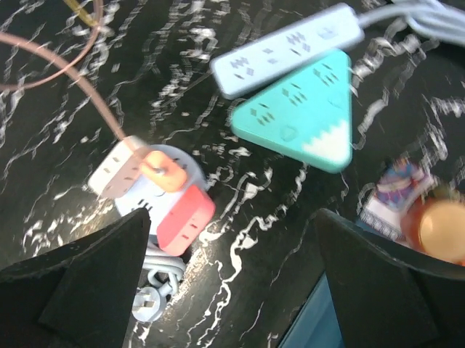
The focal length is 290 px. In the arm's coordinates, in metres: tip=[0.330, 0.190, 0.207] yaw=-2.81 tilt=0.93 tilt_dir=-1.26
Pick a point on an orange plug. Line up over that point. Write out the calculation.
Orange plug: pixel (162, 171)
Going straight down, the gripper lands at: (231, 202)
Gap right in the image ≈ -0.066 m
Gap up in the image ≈ 0.033 m
Image right, in the arm's axes = (cos(yaw), sin(yaw)) = (cos(-2.81), sin(-2.81)) = (-0.946, -0.326)
Image up, in the arm's axes = (-sin(yaw), cos(yaw)) = (0.326, -0.946)
Move = gap right * image right + gap up * image up = -0.066 * (-0.946, -0.326) + 0.033 * (0.326, -0.946) = (0.073, -0.010) m
Target = tip + move = (0.330, 0.190) + (0.073, -0.010) = (0.403, 0.180) m
Length of the move = sqrt(0.073^2 + (-0.010)^2) = 0.074 m
Already lined up (within 0.02 m)? 0.074 >= 0.02, so no
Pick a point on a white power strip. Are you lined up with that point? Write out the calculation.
White power strip: pixel (290, 49)
Going straight down, the gripper lands at: (231, 202)
Gap right in the image ≈ 0.069 m
Gap up in the image ≈ 0.173 m
Image right, in the arm's axes = (cos(yaw), sin(yaw)) = (cos(-2.81), sin(-2.81)) = (-0.946, -0.326)
Image up, in the arm's axes = (-sin(yaw), cos(yaw)) = (0.326, -0.946)
Move = gap right * image right + gap up * image up = 0.069 * (-0.946, -0.326) + 0.173 * (0.326, -0.946) = (-0.009, -0.186) m
Target = tip + move = (0.330, 0.190) + (-0.009, -0.186) = (0.321, 0.004) m
Length of the move = sqrt((-0.009)^2 + (-0.186)^2) = 0.186 m
Lined up (within 0.02 m)? 0.186 >= 0.02, so no
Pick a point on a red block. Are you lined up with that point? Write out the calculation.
Red block: pixel (184, 216)
Going straight down, the gripper lands at: (231, 202)
Gap right in the image ≈ -0.045 m
Gap up in the image ≈ -0.010 m
Image right, in the arm's axes = (cos(yaw), sin(yaw)) = (cos(-2.81), sin(-2.81)) = (-0.946, -0.326)
Image up, in the arm's axes = (-sin(yaw), cos(yaw)) = (0.326, -0.946)
Move = gap right * image right + gap up * image up = -0.045 * (-0.946, -0.326) + (-0.010) * (0.326, -0.946) = (0.039, 0.024) m
Target = tip + move = (0.330, 0.190) + (0.039, 0.024) = (0.369, 0.214) m
Length of the move = sqrt(0.039^2 + 0.024^2) = 0.046 m
Lined up (within 0.02 m)? 0.046 >= 0.02, so no
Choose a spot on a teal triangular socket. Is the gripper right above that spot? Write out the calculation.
Teal triangular socket: pixel (301, 112)
Going straight down, the gripper lands at: (231, 202)
Gap right in the image ≈ 0.077 m
Gap up in the image ≈ 0.098 m
Image right, in the arm's axes = (cos(yaw), sin(yaw)) = (cos(-2.81), sin(-2.81)) = (-0.946, -0.326)
Image up, in the arm's axes = (-sin(yaw), cos(yaw)) = (0.326, -0.946)
Move = gap right * image right + gap up * image up = 0.077 * (-0.946, -0.326) + 0.098 * (0.326, -0.946) = (-0.041, -0.118) m
Target = tip + move = (0.330, 0.190) + (-0.041, -0.118) = (0.289, 0.072) m
Length of the move = sqrt((-0.041)^2 + (-0.118)^2) = 0.125 m
Lined up (within 0.02 m)? 0.125 >= 0.02, so no
